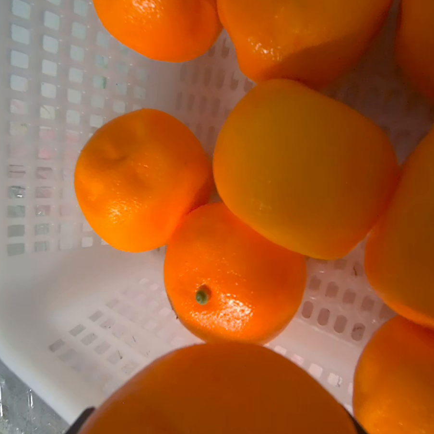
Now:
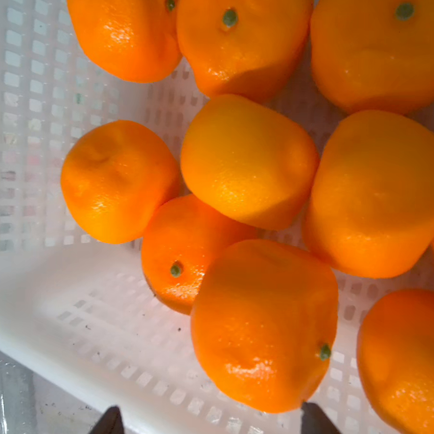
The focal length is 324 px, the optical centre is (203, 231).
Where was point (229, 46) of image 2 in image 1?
[287, 14]
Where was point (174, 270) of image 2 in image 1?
[200, 296]
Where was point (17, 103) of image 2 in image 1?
[26, 87]
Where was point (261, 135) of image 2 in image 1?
[322, 136]
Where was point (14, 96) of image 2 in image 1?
[23, 80]
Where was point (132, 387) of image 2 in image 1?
hidden
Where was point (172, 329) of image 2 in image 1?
hidden
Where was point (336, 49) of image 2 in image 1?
out of view
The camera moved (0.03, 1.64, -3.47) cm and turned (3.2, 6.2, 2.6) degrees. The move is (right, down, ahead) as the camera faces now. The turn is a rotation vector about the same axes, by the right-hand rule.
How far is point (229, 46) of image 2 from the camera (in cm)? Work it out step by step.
Match in image 1: (287, 14)
Lens distortion: small, but non-square pixels can throw off triangulation
Depth by eye: about 16.5 cm
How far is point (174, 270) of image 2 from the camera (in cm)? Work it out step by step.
Match in image 1: (200, 296)
Lens distortion: small, but non-square pixels can throw off triangulation
Depth by eye: about 18.8 cm
